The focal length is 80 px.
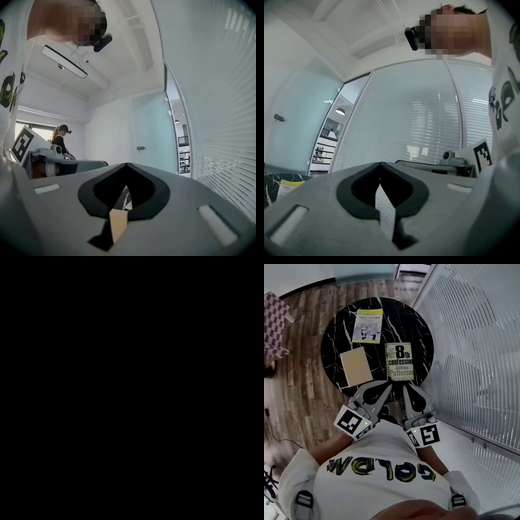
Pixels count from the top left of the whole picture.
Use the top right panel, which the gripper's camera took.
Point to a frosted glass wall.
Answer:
(295,134)

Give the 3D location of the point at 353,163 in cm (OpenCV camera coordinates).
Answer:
(-34.5, 33.5, 60.3)

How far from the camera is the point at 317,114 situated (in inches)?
39.72

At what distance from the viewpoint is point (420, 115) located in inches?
22.39

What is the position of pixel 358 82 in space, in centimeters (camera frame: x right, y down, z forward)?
(-68.4, -96.0, 133.9)

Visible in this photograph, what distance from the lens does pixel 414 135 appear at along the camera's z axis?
1.762 feet

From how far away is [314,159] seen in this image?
3.483 ft

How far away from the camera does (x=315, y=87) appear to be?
2.796 ft

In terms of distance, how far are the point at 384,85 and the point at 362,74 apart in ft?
2.322

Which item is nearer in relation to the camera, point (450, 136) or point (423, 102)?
point (450, 136)

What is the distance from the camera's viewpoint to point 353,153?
2.109 ft

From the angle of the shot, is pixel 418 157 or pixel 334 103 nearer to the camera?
pixel 418 157

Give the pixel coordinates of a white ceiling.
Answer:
(336,30)

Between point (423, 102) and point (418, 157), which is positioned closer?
point (418, 157)

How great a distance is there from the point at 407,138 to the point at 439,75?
0.722m

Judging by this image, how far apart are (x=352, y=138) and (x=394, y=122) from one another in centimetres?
46.1

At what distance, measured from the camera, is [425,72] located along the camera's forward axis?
0.692 meters

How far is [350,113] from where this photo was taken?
0.835 metres

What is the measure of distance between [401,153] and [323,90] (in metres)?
1.723
